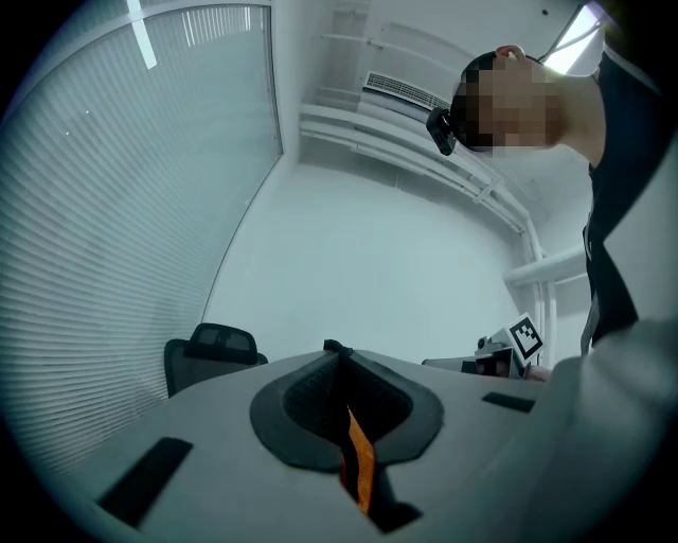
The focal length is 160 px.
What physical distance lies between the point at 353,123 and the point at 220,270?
1618 mm

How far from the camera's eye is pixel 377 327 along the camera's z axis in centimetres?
112.6

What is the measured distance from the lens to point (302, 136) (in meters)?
1.339

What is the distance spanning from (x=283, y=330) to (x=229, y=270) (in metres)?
0.531

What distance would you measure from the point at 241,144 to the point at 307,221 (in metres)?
0.749

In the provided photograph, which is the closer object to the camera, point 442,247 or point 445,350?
point 445,350

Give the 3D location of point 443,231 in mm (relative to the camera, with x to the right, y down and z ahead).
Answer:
(1099, -411, 1507)

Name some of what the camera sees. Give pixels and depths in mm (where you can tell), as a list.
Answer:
- orange strap (361, 472)
- chair (210, 355): 574 mm

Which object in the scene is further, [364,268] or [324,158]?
[324,158]

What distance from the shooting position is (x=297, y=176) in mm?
1442

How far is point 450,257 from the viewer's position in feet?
4.674

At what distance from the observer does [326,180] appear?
4.834 ft

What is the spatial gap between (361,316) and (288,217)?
993 mm

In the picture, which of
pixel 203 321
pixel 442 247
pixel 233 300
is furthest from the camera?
pixel 442 247

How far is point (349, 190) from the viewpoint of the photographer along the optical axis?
147.3 cm

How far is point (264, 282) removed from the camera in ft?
3.600

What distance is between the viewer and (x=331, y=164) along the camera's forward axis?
61.24 inches

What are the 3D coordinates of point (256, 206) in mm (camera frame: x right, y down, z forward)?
(-601, -464, 1036)
